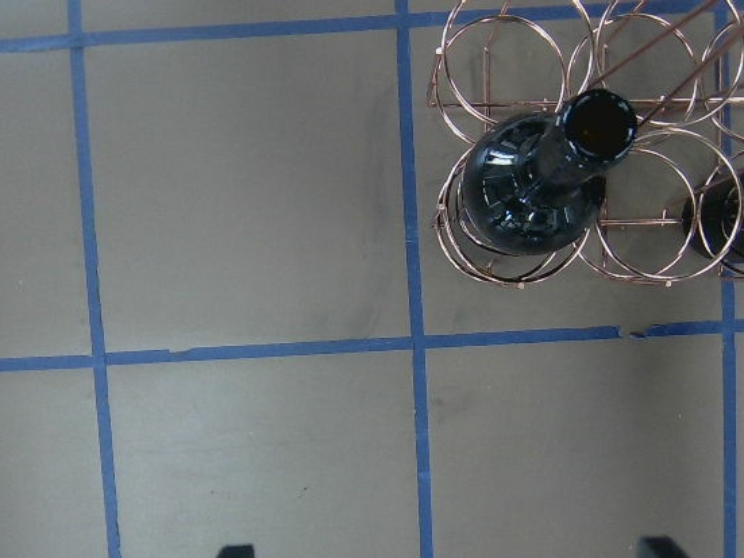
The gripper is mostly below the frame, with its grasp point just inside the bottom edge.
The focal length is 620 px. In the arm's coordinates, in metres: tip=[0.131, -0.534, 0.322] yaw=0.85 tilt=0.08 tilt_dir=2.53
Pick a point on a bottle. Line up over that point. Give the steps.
Bottle: at (532, 181)
Going straight down, the gripper lands at: (417, 394)
Gap right in the image ≈ 0.050 m
Gap up in the image ≈ 0.119 m
Image right, in the arm's axes = (cos(yaw), sin(yaw)) = (cos(0.85), sin(0.85)) = (0.660, 0.751)
Image up, in the arm's axes = (-sin(yaw), cos(yaw)) = (-0.751, 0.660)
Move = gap right * image right + gap up * image up = 0.050 * (0.660, 0.751) + 0.119 * (-0.751, 0.660) = (-0.056, 0.116) m
Target = tip + move = (0.131, -0.534) + (-0.056, 0.116) = (0.075, -0.418) m
Distance to move = sqrt((-0.056)^2 + 0.116^2) = 0.129 m
Lined up to begin with (within 0.02 m)? 0.129 >= 0.02, so no
